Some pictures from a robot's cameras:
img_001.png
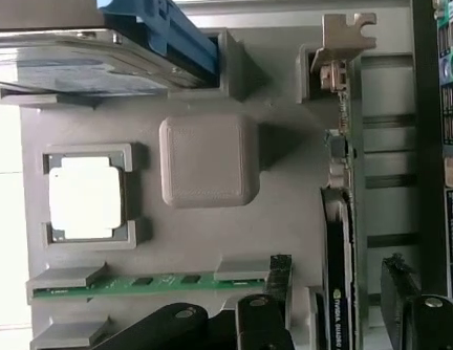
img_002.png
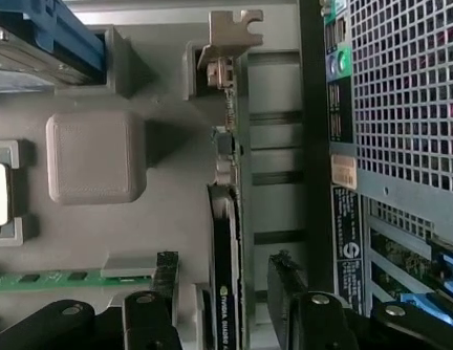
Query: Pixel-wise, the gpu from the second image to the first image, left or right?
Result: right
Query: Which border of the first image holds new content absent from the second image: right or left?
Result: left
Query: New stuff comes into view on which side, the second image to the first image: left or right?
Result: left
